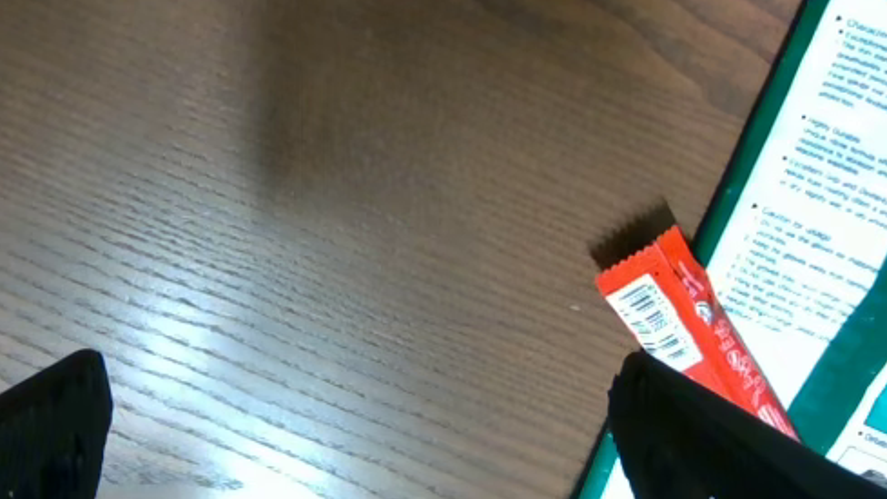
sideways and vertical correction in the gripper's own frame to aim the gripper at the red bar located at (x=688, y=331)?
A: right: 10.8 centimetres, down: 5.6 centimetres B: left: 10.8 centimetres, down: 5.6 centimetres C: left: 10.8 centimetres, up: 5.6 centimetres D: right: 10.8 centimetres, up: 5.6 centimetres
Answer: A
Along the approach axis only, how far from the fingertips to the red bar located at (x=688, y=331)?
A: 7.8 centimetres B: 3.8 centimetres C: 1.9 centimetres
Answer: A
